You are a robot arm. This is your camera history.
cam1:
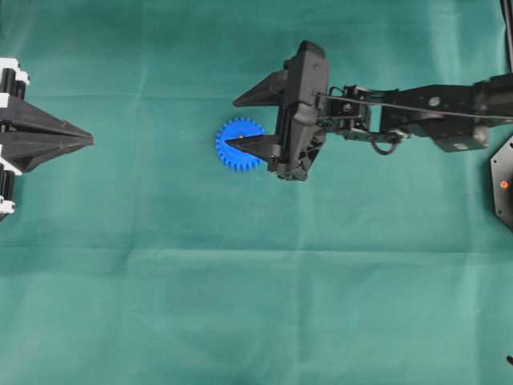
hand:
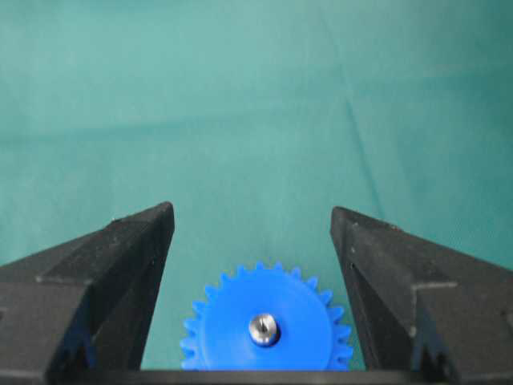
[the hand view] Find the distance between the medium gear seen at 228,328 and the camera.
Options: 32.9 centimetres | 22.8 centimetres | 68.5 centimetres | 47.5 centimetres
22.8 centimetres
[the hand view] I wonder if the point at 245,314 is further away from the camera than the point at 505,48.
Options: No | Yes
No
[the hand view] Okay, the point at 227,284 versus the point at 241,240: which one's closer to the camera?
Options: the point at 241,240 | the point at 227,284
the point at 227,284
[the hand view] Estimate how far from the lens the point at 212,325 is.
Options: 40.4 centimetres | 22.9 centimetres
22.9 centimetres
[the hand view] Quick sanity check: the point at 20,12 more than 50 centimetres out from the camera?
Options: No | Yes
No
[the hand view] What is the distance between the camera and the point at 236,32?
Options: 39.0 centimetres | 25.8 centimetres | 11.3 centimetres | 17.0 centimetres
39.0 centimetres
